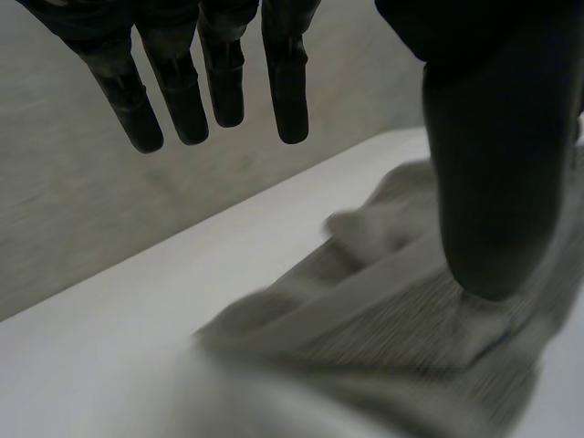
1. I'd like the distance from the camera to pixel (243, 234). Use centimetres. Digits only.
57.5
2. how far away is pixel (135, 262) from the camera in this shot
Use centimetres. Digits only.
58.1
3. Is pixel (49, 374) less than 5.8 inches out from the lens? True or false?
False
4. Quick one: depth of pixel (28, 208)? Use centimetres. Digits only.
51.3
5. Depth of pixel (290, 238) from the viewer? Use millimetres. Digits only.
521
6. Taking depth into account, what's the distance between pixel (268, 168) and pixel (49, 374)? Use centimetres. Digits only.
52.9
